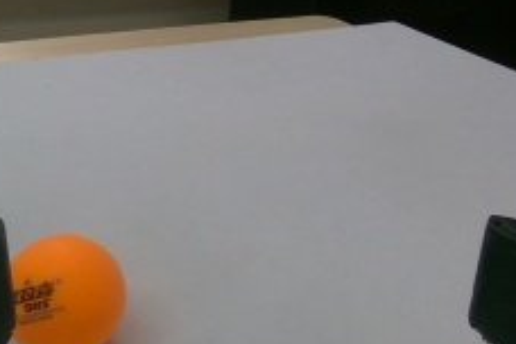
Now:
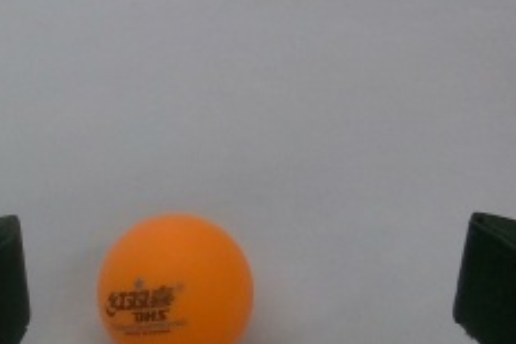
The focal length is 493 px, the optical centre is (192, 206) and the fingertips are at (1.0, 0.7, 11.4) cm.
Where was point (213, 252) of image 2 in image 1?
[89, 258]
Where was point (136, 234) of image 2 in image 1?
[29, 249]
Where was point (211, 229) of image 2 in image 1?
[91, 244]
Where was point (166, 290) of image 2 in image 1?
[48, 284]
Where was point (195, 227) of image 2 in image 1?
[76, 241]
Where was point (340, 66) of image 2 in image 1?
[222, 127]
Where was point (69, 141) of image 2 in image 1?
out of view
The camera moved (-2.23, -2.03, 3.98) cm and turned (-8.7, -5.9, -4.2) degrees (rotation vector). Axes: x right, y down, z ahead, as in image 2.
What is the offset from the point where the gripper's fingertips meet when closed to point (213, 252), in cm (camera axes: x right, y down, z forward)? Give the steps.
In image 1: (89, 258)
Lens distortion: small
With the camera's turn undone = (89, 258) rotated by (8.7, 5.9, 4.2) degrees = (141, 177)
Shift in y = 177 − 252 = -75 px
Pixels from centre = 177 − 206 = -29 px
Depth = (focal length × move down − pixels from centre × move ahead) ÷ shift = (493 × (-2.03) − (-29) × 3.98) ÷ (-75) = (-1000.79 − (-115.42)) ÷ (-75) = -885.37 ÷ (-75) = 11.8 cm
Right of the camera = (x − centre x) × depth ÷ focal length = (213 − 192) × 11.8 ÷ 493 = 0.5 cm
Down from the camera = (y − centre y) × depth ÷ focal length = (252 − 206) × 11.8 ÷ 493 = 1.1 cm
Offset = (right, down, depth) − fingertips = (0.5, 1.1, 11.8) − (1.0, 0.7, 11.4) = (-0.5, 0.4, 0.4) cm
If I closed now, would that point be between the fingertips? yes
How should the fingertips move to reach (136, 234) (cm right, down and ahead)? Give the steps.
In image 1: (29, 249)
Lens distortion: small
With the camera's turn undone = (29, 249) rotated by (8.7, 5.9, 4.2) degrees = (84, 164)
Shift in y = 164 − 234 = -70 px
Pixels from centre = 164 − 206 = -42 px
Depth = (focal length × move down − pixels from centre × move ahead) ÷ shift = (493 × (-2.03) − (-42) × 3.98) ÷ (-70) = (-1000.79 − (-167.16)) ÷ (-70) = -833.63 ÷ (-70) = 11.9 cm
Right of the camera = (x − centre x) × depth ÷ focal length = (136 − 192) × 11.9 ÷ 493 = -1.4 cm
Down from the camera = (y − centre y) × depth ÷ focal length = (234 − 206) × 11.9 ÷ 493 = 0.7 cm
Offset = (right, down, depth) − fingertips = (-1.4, 0.7, 11.9) − (1.0, 0.7, 11.4) = (-2.4, 0.0, 0.5) cm
If I closed now, would that point be between the fingertips? maybe
